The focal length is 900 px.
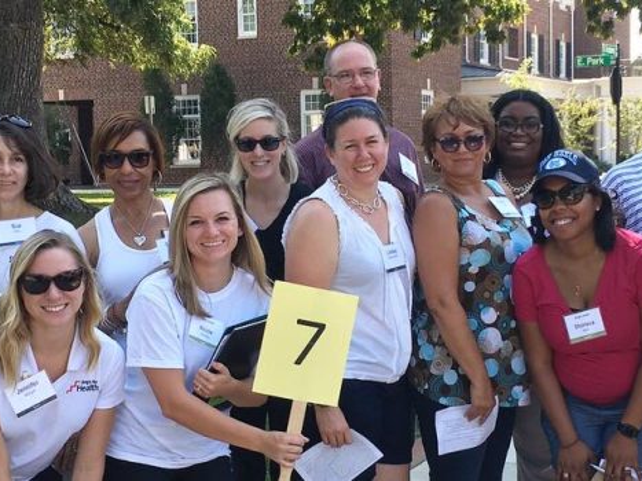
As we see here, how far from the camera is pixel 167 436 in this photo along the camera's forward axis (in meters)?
3.24

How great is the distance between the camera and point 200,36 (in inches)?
1308

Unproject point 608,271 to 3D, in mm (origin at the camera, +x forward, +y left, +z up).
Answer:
(3412, -1088, -117)

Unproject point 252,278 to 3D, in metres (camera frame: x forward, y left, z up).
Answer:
(3.41, 0.26, -0.14)

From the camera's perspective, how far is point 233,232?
3262mm

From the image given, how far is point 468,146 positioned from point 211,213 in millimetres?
1096

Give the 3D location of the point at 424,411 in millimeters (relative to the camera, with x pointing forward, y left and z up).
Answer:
(3612, -414, -687)

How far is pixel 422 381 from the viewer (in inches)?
141

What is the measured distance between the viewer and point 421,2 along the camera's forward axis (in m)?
14.7

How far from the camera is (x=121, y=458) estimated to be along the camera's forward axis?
3.24m

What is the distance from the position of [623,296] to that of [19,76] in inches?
497

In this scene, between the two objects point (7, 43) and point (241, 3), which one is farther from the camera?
point (241, 3)

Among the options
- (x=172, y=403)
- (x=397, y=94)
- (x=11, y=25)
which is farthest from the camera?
(x=397, y=94)

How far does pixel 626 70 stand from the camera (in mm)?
50593

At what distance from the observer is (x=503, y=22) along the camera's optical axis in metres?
18.1

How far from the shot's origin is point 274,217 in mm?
4077

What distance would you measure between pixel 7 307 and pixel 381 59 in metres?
27.5

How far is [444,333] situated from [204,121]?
98.2 ft

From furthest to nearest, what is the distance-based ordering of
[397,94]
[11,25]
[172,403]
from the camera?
[397,94] > [11,25] > [172,403]

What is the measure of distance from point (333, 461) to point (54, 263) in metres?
1.27

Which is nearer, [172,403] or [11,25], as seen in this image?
[172,403]

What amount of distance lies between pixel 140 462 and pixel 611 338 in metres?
1.80
